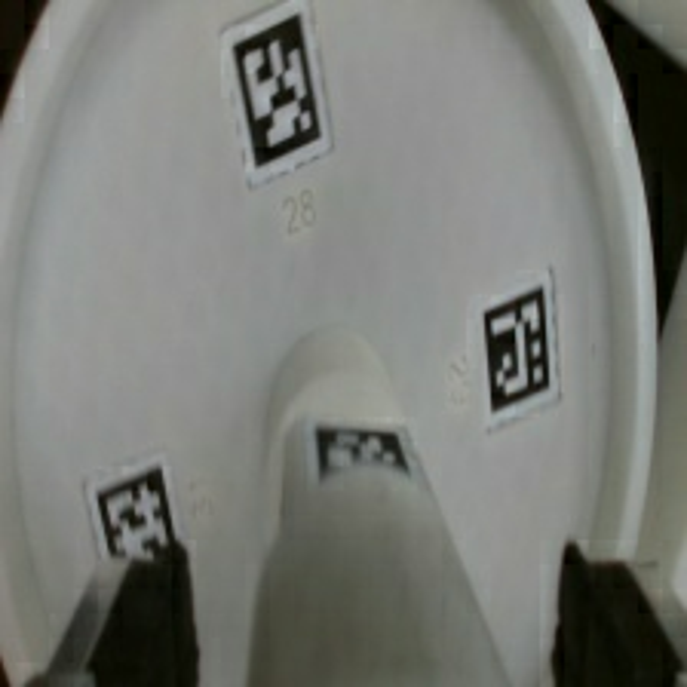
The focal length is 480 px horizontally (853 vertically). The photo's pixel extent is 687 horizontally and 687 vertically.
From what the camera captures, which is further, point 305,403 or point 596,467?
point 596,467

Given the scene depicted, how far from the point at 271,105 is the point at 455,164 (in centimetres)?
5.7

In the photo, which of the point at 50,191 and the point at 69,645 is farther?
the point at 50,191

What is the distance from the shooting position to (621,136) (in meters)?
0.14

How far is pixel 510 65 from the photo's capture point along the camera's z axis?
5.84 inches

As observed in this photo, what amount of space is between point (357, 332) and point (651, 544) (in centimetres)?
11.2

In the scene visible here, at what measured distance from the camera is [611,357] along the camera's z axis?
6.52 inches

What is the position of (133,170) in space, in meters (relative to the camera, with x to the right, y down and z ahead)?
(-0.062, -0.027, 0.139)

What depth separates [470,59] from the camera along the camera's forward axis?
14.7 centimetres

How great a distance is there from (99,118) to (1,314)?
0.04 m

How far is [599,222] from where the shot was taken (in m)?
0.16

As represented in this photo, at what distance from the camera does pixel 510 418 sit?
0.544 ft

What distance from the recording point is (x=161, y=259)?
0.14 m

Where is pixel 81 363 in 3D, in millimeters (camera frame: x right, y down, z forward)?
(-80, 4, 145)

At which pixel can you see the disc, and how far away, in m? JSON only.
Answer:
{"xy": [185, 308], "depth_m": 0.147}

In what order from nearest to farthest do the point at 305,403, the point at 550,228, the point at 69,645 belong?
the point at 69,645
the point at 305,403
the point at 550,228

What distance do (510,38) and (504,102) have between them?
0.01 meters

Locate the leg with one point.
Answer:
(369,538)

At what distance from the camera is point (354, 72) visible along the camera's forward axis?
0.470 feet
